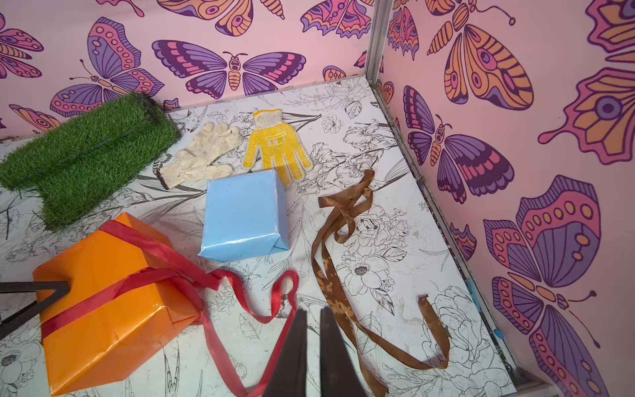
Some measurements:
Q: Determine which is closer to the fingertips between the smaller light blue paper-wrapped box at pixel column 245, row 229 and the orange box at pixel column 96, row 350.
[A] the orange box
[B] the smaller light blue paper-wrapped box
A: [B] the smaller light blue paper-wrapped box
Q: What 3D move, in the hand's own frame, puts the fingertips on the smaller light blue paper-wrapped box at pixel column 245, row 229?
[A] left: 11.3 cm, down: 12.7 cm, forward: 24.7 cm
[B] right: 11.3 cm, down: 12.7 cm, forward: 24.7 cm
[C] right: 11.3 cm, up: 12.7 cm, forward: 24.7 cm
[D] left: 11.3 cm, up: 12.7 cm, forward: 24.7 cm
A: [A] left: 11.3 cm, down: 12.7 cm, forward: 24.7 cm
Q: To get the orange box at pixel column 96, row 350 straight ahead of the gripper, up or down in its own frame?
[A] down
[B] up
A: [A] down
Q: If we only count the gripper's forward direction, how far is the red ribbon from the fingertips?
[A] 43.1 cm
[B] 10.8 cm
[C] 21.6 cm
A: [C] 21.6 cm
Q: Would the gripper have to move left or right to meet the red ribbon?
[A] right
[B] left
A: [B] left
